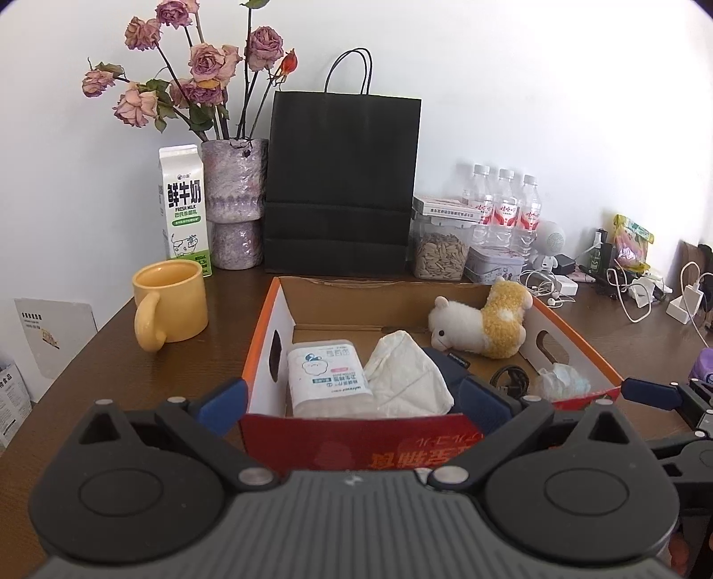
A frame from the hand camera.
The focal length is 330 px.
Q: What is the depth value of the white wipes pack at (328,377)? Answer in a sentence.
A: The white wipes pack at (328,377) sits 0.260 m from the camera.
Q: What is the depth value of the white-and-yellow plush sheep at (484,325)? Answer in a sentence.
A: The white-and-yellow plush sheep at (484,325) sits 0.362 m from the camera.
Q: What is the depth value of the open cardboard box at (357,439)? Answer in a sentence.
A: The open cardboard box at (357,439) sits 0.200 m from the camera.
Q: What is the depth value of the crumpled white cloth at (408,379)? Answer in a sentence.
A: The crumpled white cloth at (408,379) sits 0.293 m from the camera.
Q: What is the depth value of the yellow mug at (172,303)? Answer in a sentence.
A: The yellow mug at (172,303) sits 0.343 m from the camera.
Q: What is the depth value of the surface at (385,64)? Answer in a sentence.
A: The surface at (385,64) sits 0.541 m from the camera.
